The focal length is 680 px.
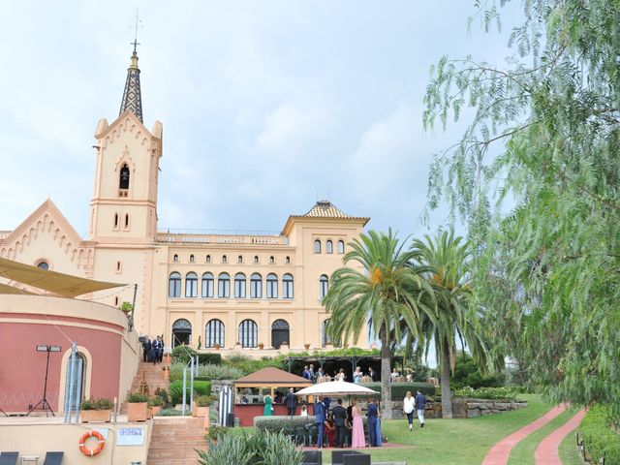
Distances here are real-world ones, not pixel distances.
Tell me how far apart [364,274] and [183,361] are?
1311 cm

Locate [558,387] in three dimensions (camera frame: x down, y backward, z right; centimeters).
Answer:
(332, -1455, 533)

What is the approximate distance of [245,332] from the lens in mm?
48656

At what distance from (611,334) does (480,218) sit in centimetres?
185

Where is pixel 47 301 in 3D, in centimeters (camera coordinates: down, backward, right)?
(229, -2242, -867)

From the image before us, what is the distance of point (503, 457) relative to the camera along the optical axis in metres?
17.2

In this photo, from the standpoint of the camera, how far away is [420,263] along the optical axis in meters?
28.8

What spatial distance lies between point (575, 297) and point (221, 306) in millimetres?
43031

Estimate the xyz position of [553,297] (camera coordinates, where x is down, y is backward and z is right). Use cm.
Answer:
(64, -666, 239)

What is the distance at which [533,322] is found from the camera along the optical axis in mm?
7410

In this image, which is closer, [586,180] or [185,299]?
[586,180]

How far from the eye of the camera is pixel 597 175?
6.54 metres

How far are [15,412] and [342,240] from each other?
32.3 m

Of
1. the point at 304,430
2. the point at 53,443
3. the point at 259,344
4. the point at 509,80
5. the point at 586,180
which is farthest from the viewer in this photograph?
the point at 259,344

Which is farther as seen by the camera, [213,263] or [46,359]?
[213,263]

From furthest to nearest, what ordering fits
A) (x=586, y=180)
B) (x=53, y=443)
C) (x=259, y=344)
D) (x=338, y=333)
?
(x=259, y=344) → (x=338, y=333) → (x=53, y=443) → (x=586, y=180)

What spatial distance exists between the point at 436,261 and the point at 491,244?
22198 millimetres

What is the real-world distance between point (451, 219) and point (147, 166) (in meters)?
43.9

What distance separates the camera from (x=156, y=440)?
1850 cm

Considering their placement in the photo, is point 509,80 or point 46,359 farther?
point 46,359

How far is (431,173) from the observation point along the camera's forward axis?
25.8 ft

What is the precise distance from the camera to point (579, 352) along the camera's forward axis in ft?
40.8

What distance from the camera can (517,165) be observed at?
7.28 meters
